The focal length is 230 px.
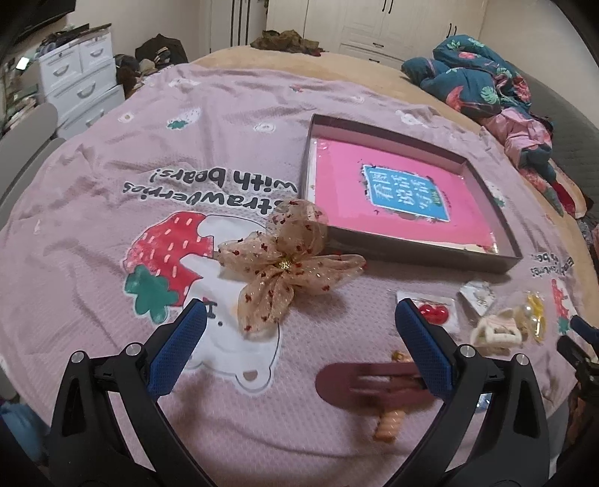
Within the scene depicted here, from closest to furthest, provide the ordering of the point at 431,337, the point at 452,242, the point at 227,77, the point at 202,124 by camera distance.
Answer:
1. the point at 431,337
2. the point at 452,242
3. the point at 202,124
4. the point at 227,77

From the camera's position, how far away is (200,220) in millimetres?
213

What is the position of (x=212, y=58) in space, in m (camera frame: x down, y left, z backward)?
(-0.804, 0.386, -0.742)

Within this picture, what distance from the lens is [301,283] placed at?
0.545ft

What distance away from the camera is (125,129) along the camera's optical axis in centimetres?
28.6

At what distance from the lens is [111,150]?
24.9 centimetres

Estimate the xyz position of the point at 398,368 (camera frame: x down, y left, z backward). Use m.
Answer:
(0.088, -0.067, -0.128)

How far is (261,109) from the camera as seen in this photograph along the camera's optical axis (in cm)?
34.5

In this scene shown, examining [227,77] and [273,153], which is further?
[227,77]

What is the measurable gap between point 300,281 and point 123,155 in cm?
31.0

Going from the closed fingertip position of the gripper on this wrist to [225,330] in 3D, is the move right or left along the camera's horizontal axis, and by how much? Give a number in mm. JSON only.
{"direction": "left", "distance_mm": 53}

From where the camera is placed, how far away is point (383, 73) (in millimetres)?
946

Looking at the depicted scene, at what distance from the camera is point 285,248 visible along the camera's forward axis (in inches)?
6.89

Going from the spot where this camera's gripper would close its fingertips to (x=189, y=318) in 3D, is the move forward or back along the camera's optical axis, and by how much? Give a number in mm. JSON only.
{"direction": "back", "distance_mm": 39}

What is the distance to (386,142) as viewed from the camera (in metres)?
0.339

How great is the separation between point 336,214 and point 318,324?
12.1cm

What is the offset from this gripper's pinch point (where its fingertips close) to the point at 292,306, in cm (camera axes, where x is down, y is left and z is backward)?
(1.8, 0.5, -4.3)

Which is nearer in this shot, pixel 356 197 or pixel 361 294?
pixel 361 294

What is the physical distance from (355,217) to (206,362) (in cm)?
19.9

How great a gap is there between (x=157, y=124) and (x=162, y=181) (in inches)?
6.48

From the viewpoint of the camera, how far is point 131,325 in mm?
138

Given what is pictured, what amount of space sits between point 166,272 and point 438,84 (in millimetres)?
1320

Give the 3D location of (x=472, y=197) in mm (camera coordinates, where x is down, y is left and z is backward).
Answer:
(-72, -304, -317)

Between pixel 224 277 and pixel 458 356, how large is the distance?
16.8 centimetres

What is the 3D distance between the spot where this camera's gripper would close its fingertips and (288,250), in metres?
0.052

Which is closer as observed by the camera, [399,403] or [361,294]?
[399,403]

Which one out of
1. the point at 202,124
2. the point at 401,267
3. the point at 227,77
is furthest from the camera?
the point at 227,77
